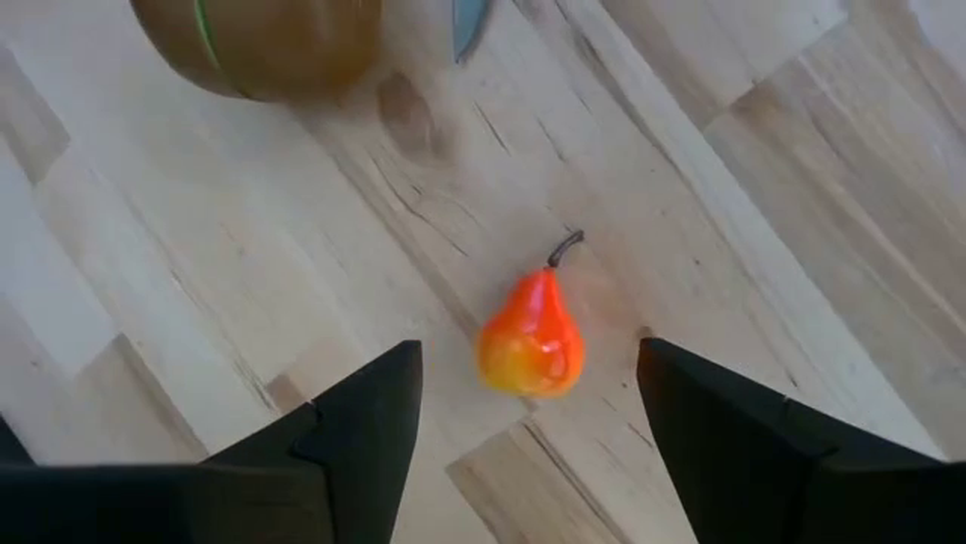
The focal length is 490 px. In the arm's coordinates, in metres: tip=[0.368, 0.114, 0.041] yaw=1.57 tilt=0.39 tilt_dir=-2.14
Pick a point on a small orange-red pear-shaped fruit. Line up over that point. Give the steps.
Small orange-red pear-shaped fruit: pixel (529, 342)
Going straight down, the gripper lands at: (571, 320)
Error right in the picture ≈ -0.011 m
Error up in the picture ≈ -0.006 m
Picture right, in the arm's axes = (cos(yaw), sin(yaw)) = (cos(1.57), sin(1.57)) = (0.001, 1.000)
Picture up, in the arm's axes = (-sin(yaw), cos(yaw)) = (-1.000, 0.001)
Move = error right * picture right + error up * picture up = -0.011 * (0.001, 1.000) + (-0.006) * (-1.000, 0.001) = (0.006, -0.011) m
Target = tip + move = (0.368, 0.114) + (0.006, -0.011) = (0.374, 0.103) m
Length of the move = sqrt(0.006^2 + (-0.011)^2) = 0.013 m
Lined up before moving (within 0.02 m)? 0.013 < 0.02, so yes
